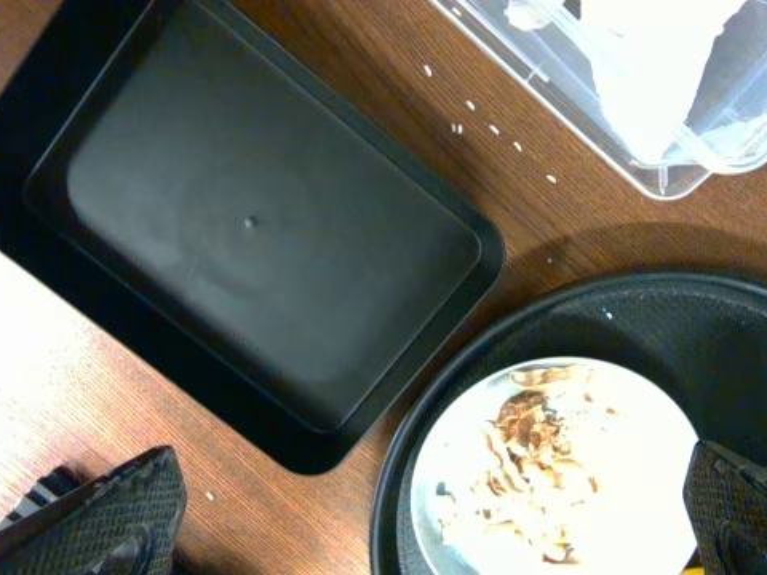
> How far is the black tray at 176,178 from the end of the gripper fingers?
298 millimetres
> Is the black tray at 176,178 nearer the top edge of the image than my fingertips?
yes
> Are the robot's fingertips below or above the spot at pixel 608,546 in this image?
above
